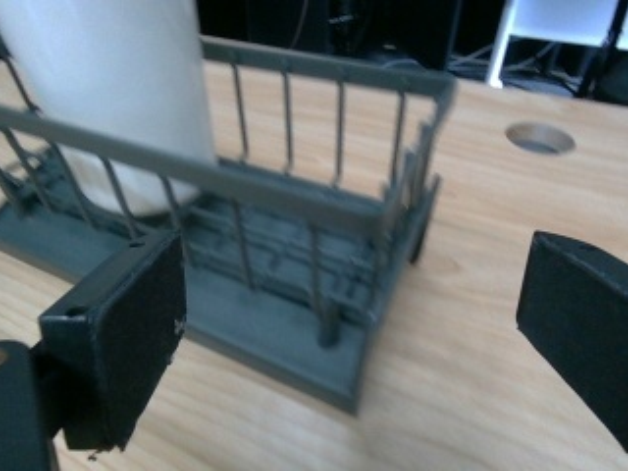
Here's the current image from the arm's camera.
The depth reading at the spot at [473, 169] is 11.8 inches.
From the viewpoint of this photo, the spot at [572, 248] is 3.2 inches away.
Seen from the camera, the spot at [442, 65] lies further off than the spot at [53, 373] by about 59.3 inches.
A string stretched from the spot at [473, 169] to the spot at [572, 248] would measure 9.1 inches.
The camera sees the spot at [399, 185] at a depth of 4.5 inches.
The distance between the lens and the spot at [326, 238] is 8.0 inches.
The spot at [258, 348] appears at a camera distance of 7.0 inches.
